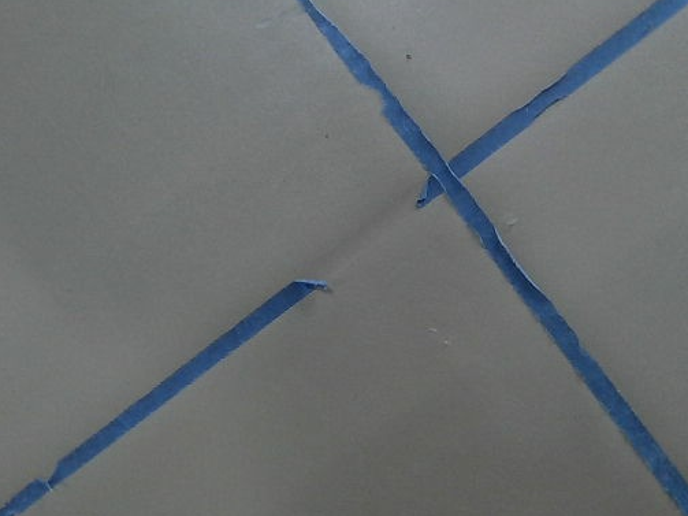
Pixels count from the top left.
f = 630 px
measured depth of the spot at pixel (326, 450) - 12.6 in
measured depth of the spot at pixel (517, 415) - 11.9 in
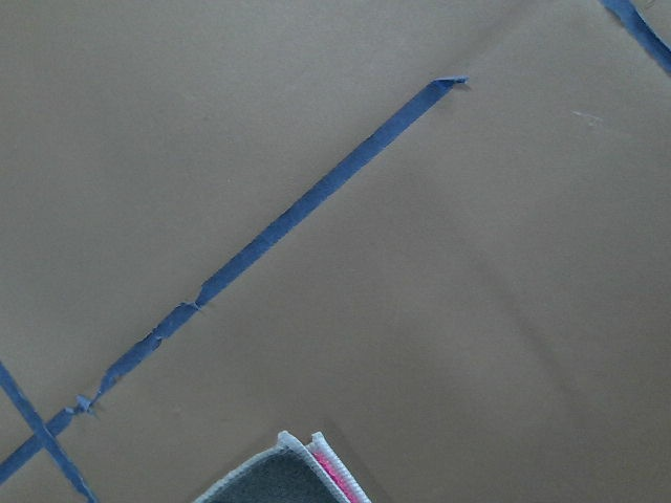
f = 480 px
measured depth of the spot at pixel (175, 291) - 11.0 in
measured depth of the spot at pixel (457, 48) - 9.9 in
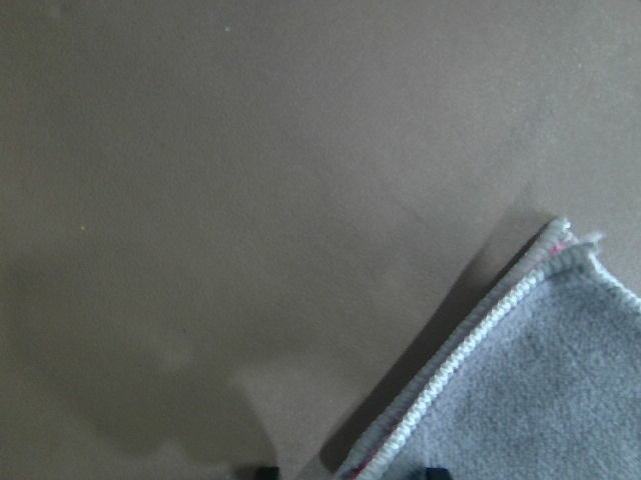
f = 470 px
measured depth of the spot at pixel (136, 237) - 5.5 in
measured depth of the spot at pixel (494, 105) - 6.2 in
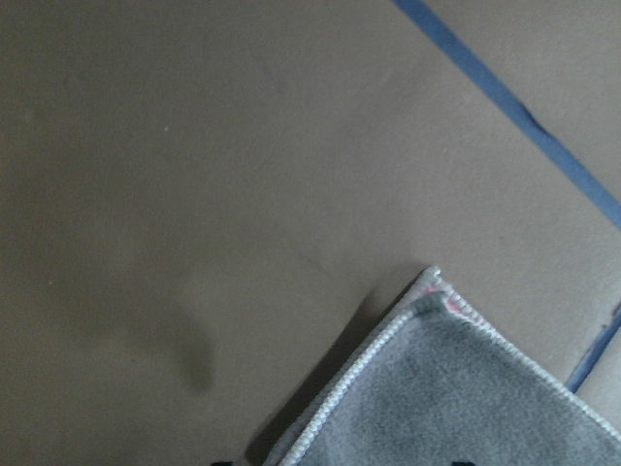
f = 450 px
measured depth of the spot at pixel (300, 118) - 7.3 in
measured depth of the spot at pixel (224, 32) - 7.0 in
